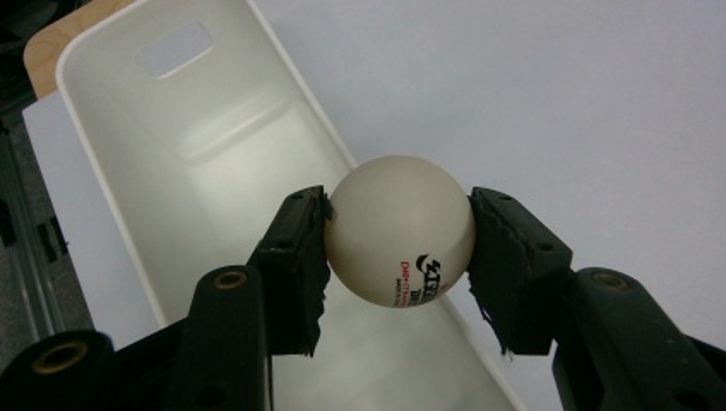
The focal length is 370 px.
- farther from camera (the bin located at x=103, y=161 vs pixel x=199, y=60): pixel x=199, y=60
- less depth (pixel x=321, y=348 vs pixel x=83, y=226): pixel x=321, y=348
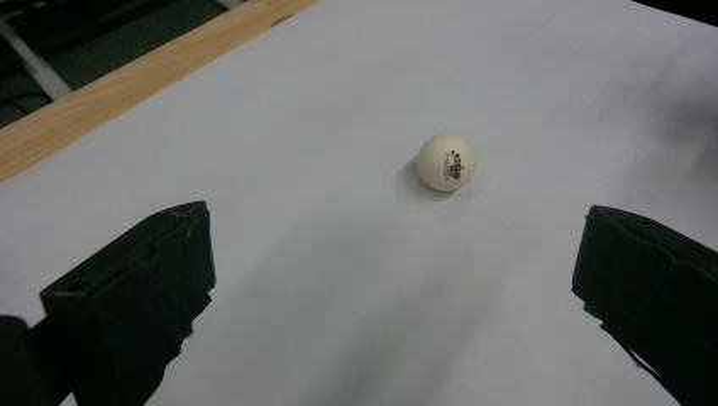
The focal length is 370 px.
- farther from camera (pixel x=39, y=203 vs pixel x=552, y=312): pixel x=39, y=203
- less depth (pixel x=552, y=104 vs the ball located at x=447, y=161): the ball located at x=447, y=161
